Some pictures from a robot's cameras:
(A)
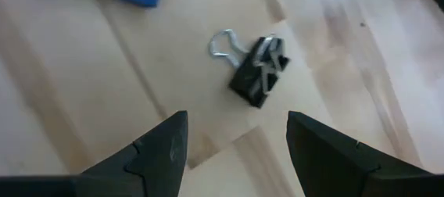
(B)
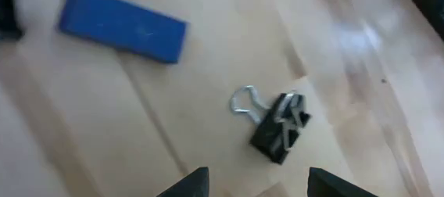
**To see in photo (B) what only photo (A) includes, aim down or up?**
down

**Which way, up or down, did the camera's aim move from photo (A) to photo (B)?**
up

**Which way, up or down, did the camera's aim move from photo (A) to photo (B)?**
up

